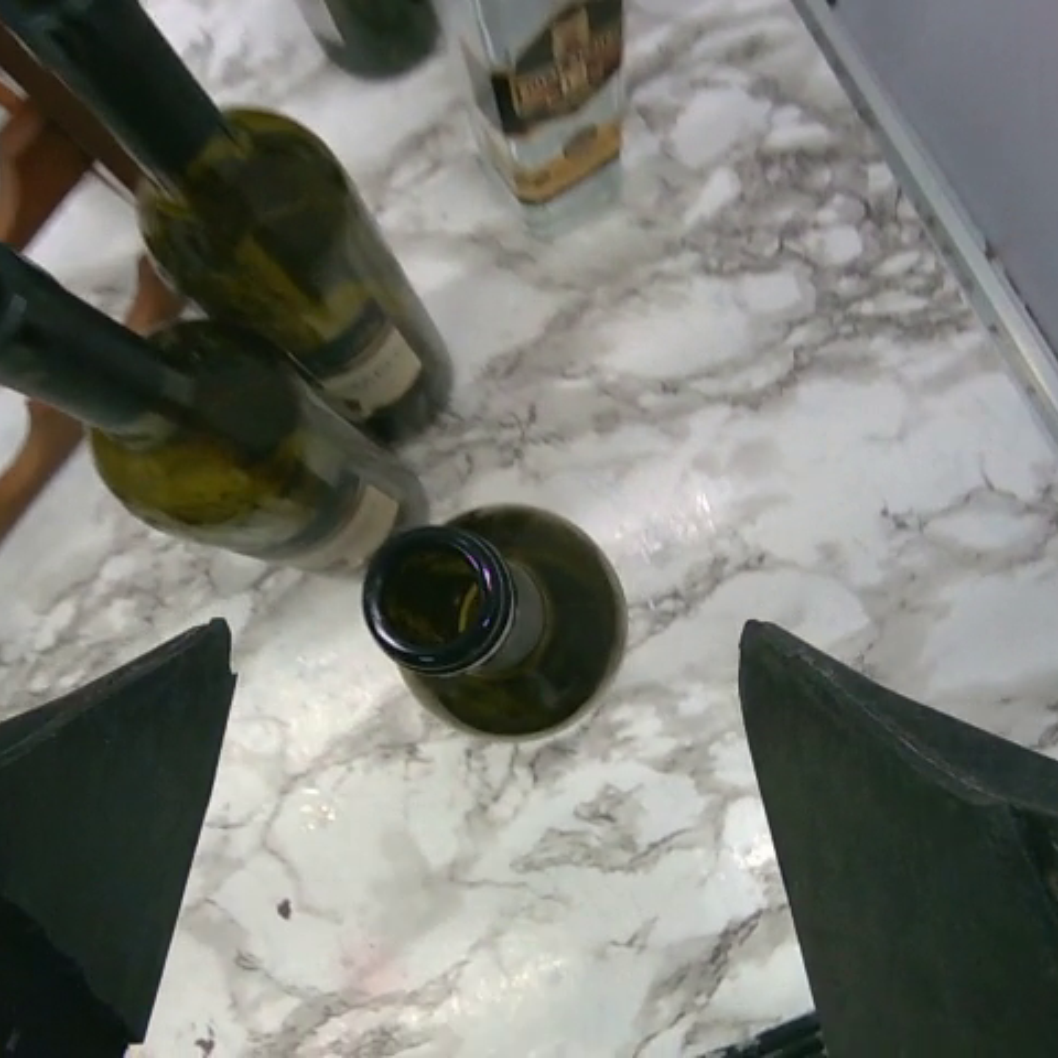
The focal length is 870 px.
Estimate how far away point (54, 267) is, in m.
0.514
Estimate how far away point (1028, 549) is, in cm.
42.5
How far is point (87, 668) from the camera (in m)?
0.475
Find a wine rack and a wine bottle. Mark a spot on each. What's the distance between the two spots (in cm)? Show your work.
Wine rack: at (47, 144), depth: about 36.2 cm
Wine bottle: at (256, 225), depth: about 27.1 cm
Gap across the image: about 13.5 cm
Depth gap = 36.2 - 27.1 = 9.1 cm
Straight-line distance = sqrt(gap across the image^2 + depth gap^2) = sqrt(13.5^2 + 9.1^2) = 16.3 cm
